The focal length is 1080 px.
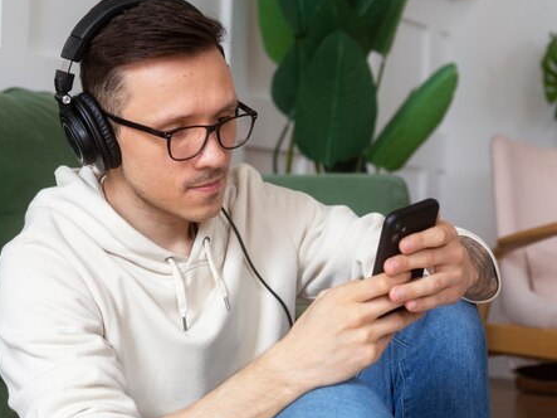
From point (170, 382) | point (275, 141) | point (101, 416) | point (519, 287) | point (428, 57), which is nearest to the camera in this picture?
point (101, 416)

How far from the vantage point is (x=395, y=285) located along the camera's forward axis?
3.34 ft

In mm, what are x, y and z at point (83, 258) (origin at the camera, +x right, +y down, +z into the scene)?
(-203, 52, 1119)

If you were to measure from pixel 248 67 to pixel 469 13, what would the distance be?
1441 mm

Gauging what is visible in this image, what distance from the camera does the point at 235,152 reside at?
3083 millimetres

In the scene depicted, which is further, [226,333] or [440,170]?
[440,170]

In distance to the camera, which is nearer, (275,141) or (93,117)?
(93,117)

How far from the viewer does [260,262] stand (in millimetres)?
1304

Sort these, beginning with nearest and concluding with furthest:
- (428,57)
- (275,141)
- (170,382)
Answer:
(170,382)
(275,141)
(428,57)

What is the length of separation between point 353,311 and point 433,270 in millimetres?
200

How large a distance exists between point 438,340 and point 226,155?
13.4 inches

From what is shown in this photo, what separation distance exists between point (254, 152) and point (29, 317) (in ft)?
7.53

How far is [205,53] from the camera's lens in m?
1.14

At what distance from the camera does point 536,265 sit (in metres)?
3.02

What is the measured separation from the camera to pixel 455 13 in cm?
434

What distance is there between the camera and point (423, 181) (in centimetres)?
418

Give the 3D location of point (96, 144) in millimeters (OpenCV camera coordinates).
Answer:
(-194, -69, 1146)

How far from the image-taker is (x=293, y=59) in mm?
2785

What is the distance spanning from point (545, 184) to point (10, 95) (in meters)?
1.79

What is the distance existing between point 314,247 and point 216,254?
7.2 inches

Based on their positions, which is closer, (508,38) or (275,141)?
(275,141)

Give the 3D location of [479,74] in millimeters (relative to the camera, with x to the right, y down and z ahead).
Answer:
(809, -538, 4329)

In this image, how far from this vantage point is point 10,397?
105 cm
